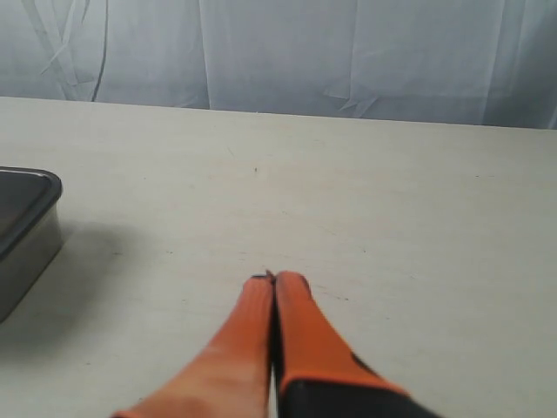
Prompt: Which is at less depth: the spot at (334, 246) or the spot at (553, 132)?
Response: Should be the spot at (334, 246).

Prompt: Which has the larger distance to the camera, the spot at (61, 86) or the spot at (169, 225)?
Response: The spot at (61, 86), by depth.

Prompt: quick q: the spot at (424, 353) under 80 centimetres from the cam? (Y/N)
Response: Y

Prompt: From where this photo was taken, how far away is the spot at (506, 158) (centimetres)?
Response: It's 57.4 centimetres away.

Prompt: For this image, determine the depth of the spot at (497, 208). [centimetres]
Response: Depth: 47.9 centimetres.

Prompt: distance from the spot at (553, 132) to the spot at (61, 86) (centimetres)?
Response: My estimate is 83.6 centimetres.

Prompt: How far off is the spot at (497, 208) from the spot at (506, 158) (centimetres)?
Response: Close to 12.9 centimetres.

